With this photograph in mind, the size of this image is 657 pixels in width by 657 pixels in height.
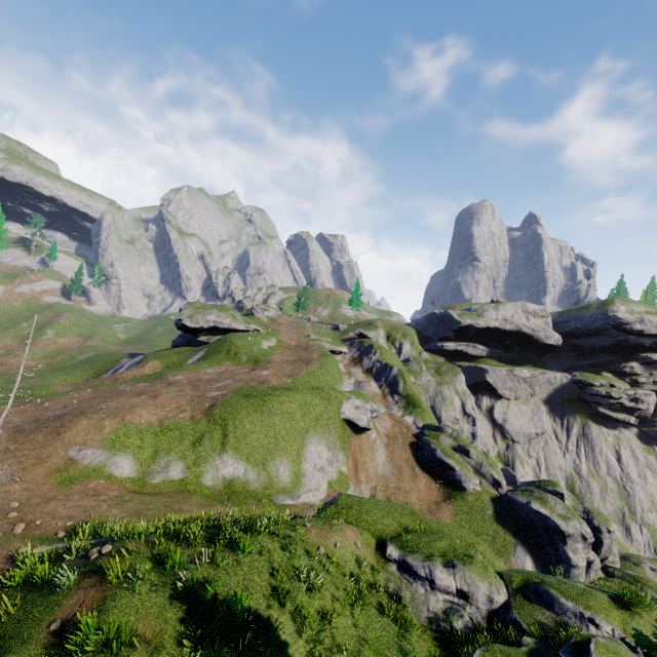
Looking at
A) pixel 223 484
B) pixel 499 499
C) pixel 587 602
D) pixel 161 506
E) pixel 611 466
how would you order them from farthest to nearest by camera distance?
pixel 611 466 > pixel 499 499 > pixel 223 484 > pixel 161 506 > pixel 587 602

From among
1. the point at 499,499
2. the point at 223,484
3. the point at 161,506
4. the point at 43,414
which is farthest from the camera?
the point at 499,499

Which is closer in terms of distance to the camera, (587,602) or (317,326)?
(587,602)

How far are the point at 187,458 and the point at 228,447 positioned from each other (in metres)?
2.78

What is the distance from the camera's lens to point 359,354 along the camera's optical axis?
54.3 m

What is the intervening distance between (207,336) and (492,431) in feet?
167

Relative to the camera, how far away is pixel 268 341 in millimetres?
48125

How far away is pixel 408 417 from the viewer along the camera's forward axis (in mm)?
37875

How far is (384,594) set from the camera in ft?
46.6

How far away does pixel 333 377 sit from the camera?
39.1 m

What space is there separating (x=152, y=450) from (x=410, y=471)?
21781 millimetres

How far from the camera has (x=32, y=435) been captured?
20.6m

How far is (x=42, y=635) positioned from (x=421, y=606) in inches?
522

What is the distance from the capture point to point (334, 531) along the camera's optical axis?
15.2m

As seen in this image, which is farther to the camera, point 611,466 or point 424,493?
point 611,466

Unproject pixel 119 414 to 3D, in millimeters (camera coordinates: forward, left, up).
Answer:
(23125, 14706, -6034)

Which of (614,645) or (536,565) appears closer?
(614,645)

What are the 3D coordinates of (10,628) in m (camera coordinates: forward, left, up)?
(9.02, 8.72, -8.24)

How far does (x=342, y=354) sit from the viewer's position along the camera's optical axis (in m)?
55.7

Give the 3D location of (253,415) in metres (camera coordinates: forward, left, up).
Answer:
(26.09, 5.99, -6.89)

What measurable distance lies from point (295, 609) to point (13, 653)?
23.6 ft

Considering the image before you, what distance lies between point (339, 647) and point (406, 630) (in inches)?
152

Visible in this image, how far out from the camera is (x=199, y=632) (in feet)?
27.6
